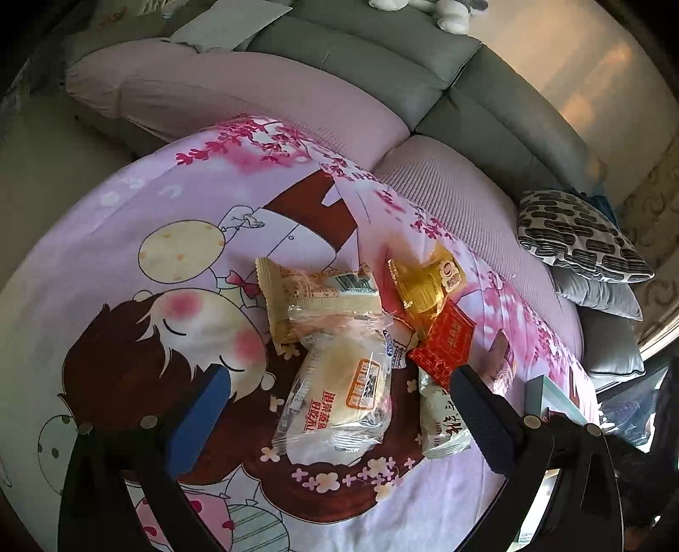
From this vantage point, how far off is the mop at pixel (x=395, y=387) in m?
not in frame
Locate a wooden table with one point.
wooden table not found
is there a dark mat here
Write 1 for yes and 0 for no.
0
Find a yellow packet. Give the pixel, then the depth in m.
(x=427, y=285), 0.225 m
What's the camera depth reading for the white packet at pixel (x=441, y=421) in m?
~0.187 m
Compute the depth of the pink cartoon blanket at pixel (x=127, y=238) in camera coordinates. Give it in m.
~0.153 m
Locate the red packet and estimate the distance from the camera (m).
(x=444, y=344), 0.231 m
